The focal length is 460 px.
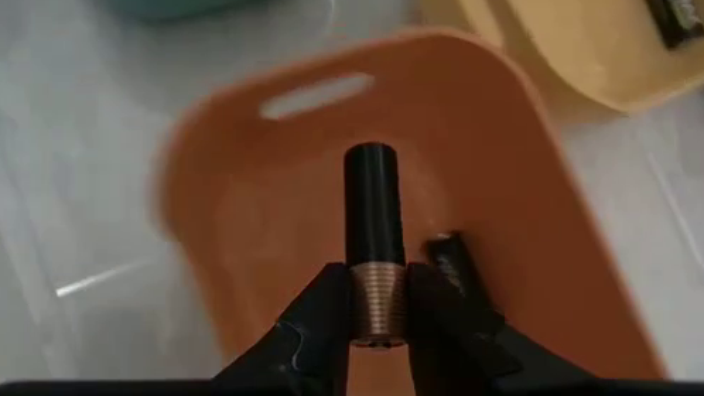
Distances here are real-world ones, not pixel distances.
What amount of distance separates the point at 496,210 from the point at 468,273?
0.028m

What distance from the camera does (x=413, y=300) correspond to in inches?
3.49

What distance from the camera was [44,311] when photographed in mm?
138

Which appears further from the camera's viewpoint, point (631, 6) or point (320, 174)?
point (631, 6)

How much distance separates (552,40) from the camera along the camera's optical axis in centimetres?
20.8

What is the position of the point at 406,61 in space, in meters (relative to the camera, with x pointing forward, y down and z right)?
(0.132, -0.039, 0.015)

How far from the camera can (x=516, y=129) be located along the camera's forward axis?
13.2 centimetres

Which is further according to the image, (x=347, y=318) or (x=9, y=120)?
(x=9, y=120)

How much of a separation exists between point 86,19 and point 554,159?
0.528 ft

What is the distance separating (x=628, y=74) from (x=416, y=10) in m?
0.098

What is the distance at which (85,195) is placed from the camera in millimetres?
147

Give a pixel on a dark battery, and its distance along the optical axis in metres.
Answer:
[369, 224], 0.102 metres

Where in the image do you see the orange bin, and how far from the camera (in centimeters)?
[550,232], 13.2 centimeters

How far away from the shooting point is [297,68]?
114 millimetres

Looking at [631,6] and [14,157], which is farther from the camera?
[631,6]

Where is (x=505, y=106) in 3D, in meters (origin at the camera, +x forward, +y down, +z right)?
(0.132, -0.026, 0.043)

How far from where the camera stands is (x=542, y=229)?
13.4 centimetres

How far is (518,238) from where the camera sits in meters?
0.143
